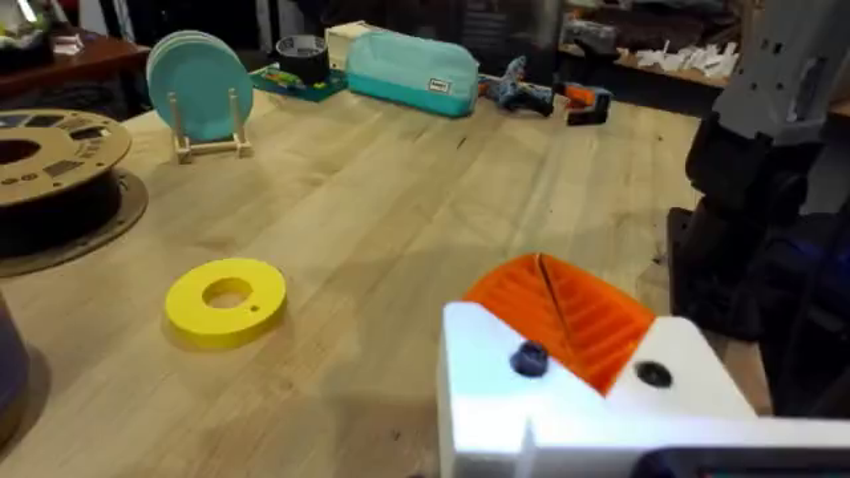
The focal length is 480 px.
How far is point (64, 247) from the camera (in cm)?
42.6
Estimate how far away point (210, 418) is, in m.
0.309
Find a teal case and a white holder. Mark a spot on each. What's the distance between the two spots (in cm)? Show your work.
Teal case: at (413, 67), depth ≈ 76.6 cm
White holder: at (242, 145), depth ≈ 59.6 cm
Difference in the image plane ≈ 26.2 cm
Depth difference = 76.6 − 59.6 = 17.0 cm
Straight-line distance = √(difference in the image plane² + depth difference²) = √(26.2² + 17.0²) = 31.2 cm
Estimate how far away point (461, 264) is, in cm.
46.2
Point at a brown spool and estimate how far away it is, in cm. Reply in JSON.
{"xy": [53, 174], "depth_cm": 40.5}
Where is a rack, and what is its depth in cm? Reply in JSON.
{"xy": [213, 150], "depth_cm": 59.9}
